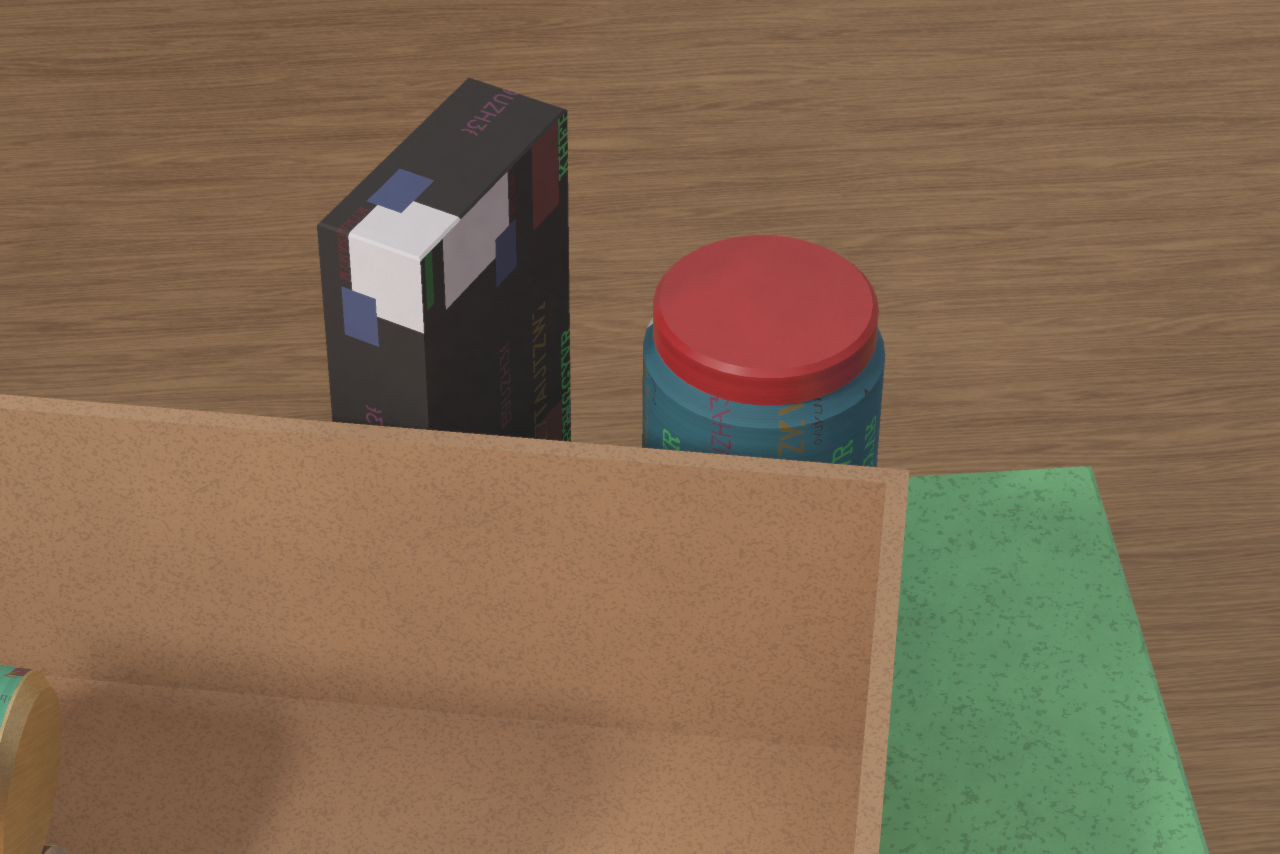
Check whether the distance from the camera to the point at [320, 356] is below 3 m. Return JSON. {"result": true}
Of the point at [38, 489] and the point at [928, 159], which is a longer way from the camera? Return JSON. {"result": "point at [928, 159]"}
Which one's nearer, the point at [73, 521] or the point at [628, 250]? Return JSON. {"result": "point at [73, 521]"}
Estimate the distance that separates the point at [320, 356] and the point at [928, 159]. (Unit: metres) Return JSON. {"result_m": 0.487}
